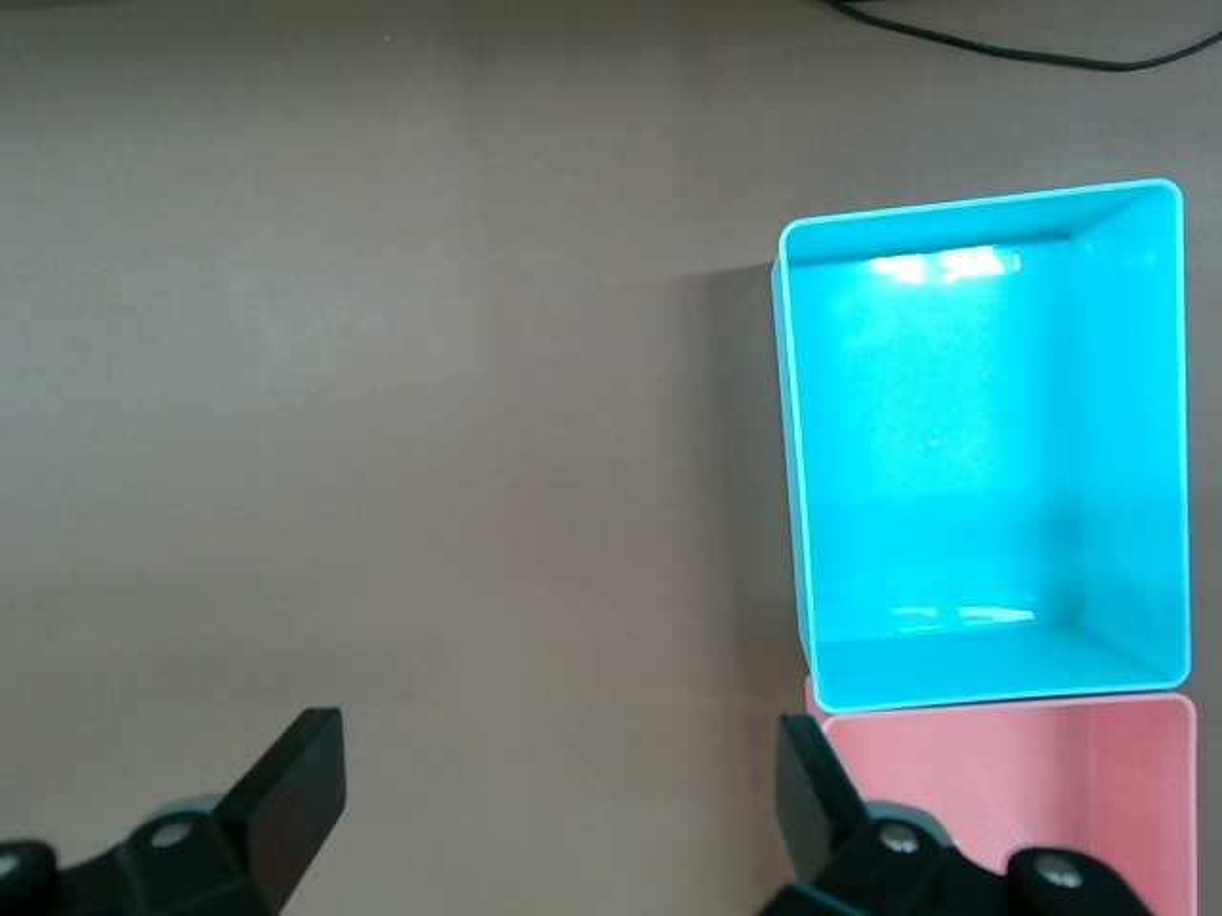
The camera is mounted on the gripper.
<question>I need the width of the blue bin at (982, 352). Give it in millimeters.</question>
<answer>240 mm</answer>
<question>Say the depth of the pink bin at (1093, 777). Give it in millimeters.</question>
<answer>566 mm</answer>
